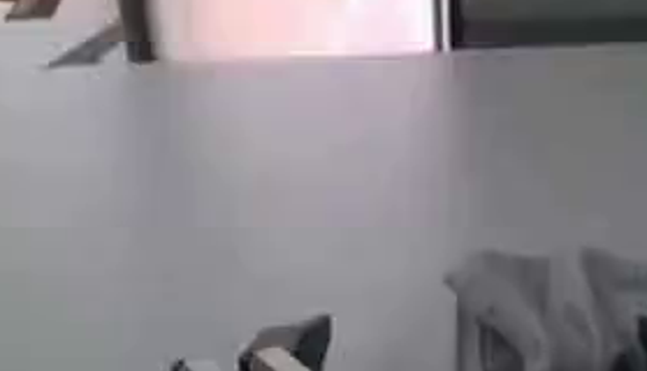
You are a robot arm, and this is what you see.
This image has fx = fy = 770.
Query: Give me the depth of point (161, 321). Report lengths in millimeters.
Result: 299 mm
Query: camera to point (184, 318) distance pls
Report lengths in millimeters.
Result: 299 mm
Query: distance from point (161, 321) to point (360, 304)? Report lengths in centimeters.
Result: 7.4 cm
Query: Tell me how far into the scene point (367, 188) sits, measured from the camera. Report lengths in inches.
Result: 15.2 in
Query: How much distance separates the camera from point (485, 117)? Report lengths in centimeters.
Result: 46.4 cm
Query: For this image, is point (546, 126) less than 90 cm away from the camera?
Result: Yes
